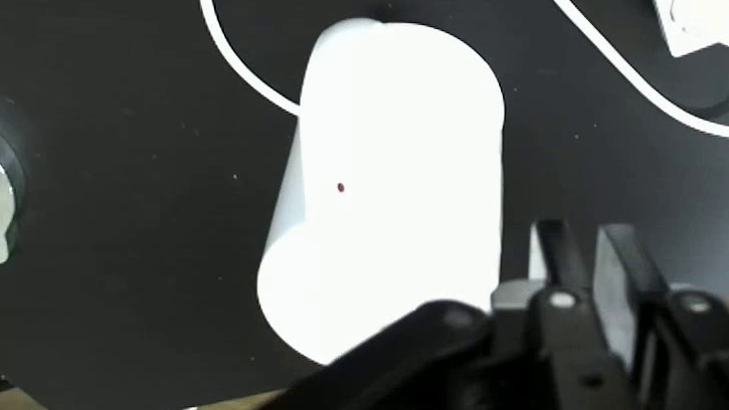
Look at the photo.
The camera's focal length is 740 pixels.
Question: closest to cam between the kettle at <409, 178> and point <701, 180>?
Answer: the kettle at <409, 178>

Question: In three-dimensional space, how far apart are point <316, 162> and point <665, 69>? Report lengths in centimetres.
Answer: 26.2cm

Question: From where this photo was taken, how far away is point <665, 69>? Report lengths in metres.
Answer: 0.462m

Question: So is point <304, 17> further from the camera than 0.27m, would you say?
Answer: yep

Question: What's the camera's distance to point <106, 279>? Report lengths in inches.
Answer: 26.0in

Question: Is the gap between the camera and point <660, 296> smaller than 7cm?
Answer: nope

